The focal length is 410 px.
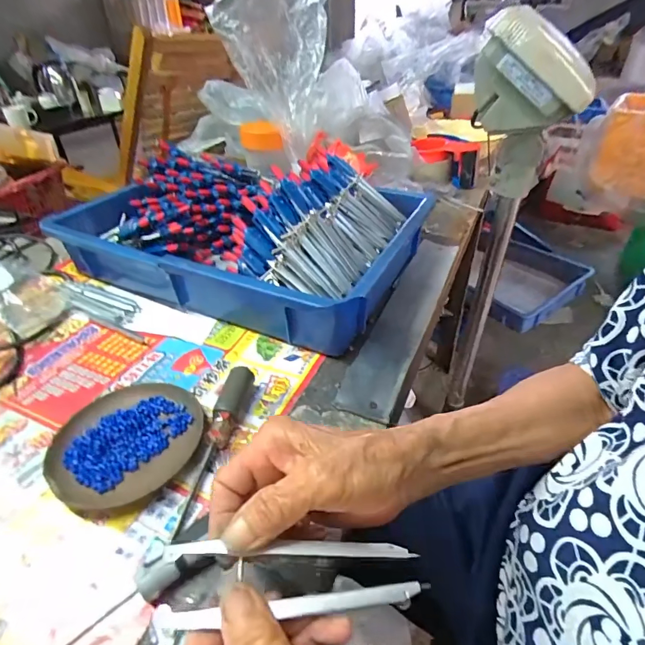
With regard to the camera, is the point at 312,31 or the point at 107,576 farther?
the point at 312,31

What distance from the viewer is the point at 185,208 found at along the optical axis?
55.0 centimetres

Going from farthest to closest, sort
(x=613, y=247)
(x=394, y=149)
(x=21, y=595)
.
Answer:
(x=613, y=247), (x=394, y=149), (x=21, y=595)

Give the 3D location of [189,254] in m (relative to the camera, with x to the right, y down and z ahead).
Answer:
(-0.177, -0.091, 0.545)

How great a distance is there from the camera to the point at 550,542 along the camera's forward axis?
0.229 metres

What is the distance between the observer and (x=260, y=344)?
43.6 cm

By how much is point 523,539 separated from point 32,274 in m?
0.622

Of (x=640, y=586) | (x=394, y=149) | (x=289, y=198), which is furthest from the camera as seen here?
(x=394, y=149)

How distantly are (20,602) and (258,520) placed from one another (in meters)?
0.185

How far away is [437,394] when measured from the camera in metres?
1.327

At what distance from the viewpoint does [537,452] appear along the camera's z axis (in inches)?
10.38

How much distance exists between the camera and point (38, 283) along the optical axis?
0.538m

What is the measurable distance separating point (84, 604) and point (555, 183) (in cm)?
269.9

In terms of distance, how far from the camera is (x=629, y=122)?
4.494 feet

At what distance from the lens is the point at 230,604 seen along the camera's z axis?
17.8 centimetres

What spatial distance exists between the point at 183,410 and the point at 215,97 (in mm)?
758

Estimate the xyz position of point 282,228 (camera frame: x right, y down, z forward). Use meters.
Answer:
(-0.040, -0.093, 0.406)

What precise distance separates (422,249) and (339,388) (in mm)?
290

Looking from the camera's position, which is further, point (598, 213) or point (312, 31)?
point (598, 213)

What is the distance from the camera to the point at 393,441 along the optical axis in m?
0.216

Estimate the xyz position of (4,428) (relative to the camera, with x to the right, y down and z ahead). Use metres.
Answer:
(-0.278, 0.093, 0.358)

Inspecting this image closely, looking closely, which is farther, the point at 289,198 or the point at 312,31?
the point at 312,31

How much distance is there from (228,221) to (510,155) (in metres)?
0.495
